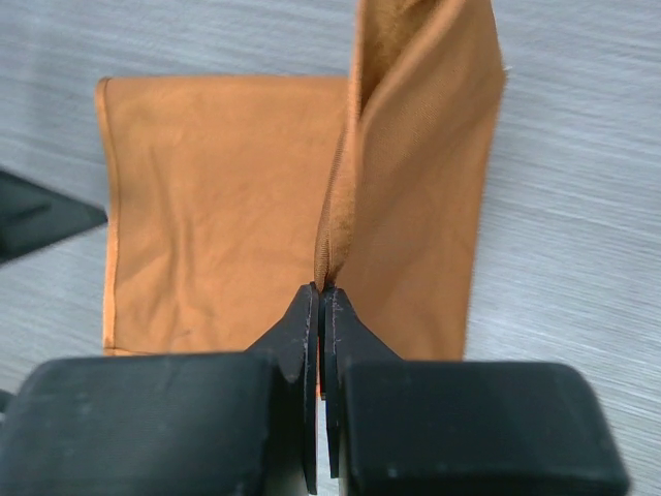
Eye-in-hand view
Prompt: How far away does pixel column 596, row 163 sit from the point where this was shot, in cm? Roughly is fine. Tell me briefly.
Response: Along the camera's viewing axis, pixel column 596, row 163 is 27 centimetres out.

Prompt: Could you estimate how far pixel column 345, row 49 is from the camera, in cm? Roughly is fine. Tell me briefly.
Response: The estimated depth of pixel column 345, row 49 from the camera is 29 centimetres.

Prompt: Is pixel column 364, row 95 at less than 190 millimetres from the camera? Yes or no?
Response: Yes.

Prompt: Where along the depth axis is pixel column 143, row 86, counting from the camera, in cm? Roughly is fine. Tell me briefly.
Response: The camera is separated from pixel column 143, row 86 by 32 centimetres.

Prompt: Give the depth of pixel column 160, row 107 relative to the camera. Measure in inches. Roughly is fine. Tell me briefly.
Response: Pixel column 160, row 107 lies at roughly 13 inches from the camera.

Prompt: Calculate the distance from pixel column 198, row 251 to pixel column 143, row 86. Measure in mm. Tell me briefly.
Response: The Euclidean distance from pixel column 198, row 251 to pixel column 143, row 86 measures 140 millimetres.

